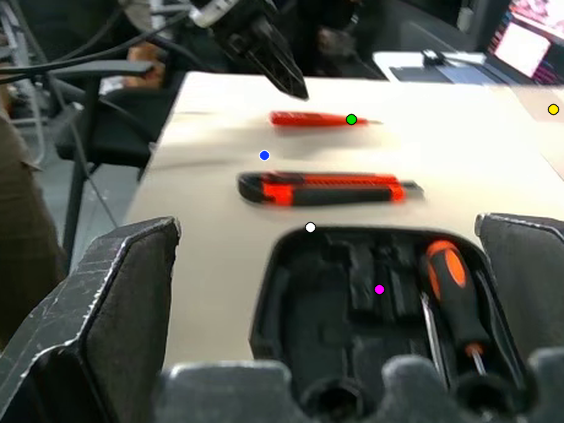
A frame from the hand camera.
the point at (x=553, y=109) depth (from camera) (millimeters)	562
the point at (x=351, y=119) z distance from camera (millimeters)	498
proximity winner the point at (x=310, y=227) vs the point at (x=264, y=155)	point at (x=310, y=227)
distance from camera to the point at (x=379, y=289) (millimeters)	287
